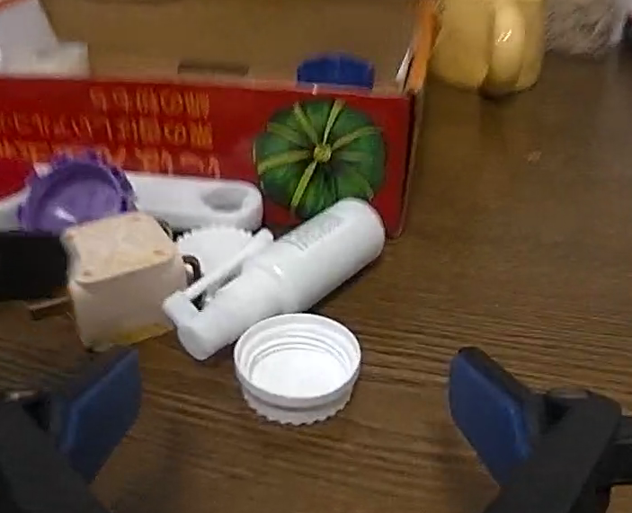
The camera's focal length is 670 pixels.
(1) Depth reading at pixel (564, 313) in centimetres?
Solution: 26.6 cm
(2) For pixel (571, 309) and pixel (133, 501), how much farther from the camera is the first in centimetres?
Solution: 8.2 cm
(3) Estimate the distance between the camera and pixel (344, 277). [centimetres]
Solution: 26.6 cm
